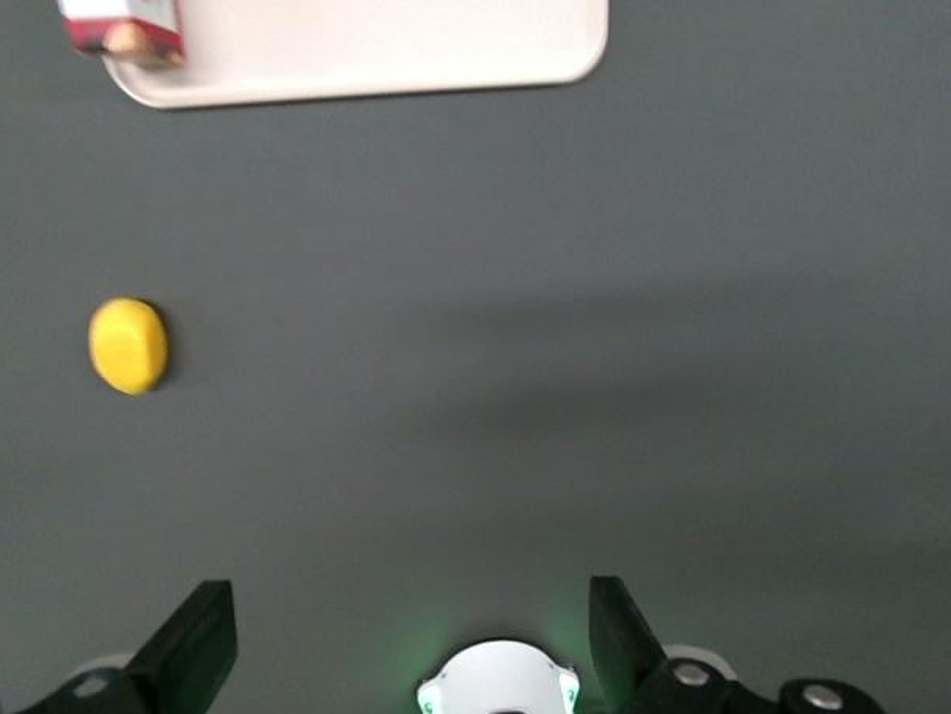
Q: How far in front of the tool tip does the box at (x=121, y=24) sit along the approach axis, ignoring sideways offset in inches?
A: Roughly 11.6 inches.
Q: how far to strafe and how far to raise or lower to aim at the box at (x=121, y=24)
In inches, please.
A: Left: 8.3 inches and up: 9.9 inches.
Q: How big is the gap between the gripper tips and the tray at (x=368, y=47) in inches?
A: Roughly 17.7 inches.
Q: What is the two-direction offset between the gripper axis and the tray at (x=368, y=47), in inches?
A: Left: 2.0 inches and up: 10.3 inches.
